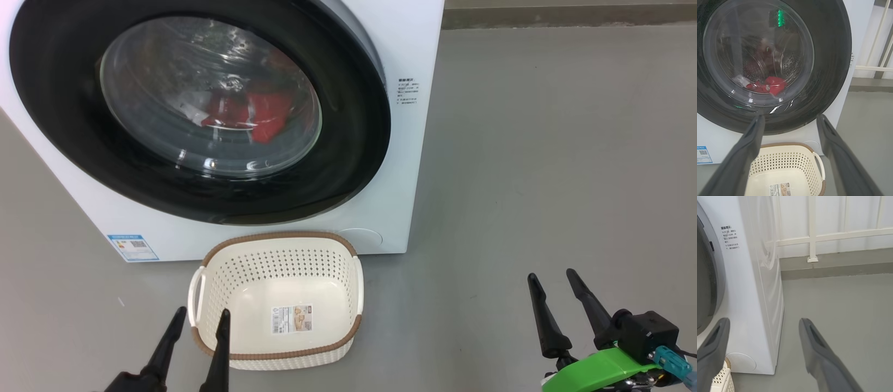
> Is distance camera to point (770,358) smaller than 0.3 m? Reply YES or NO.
NO
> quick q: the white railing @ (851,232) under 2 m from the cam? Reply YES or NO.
YES
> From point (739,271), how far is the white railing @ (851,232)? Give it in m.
1.09 m
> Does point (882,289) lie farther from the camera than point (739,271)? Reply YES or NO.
YES
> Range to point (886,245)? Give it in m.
1.41 m
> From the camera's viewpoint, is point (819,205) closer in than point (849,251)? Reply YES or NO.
YES
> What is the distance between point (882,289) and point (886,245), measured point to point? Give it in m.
0.49 m
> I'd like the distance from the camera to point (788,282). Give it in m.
1.29 m
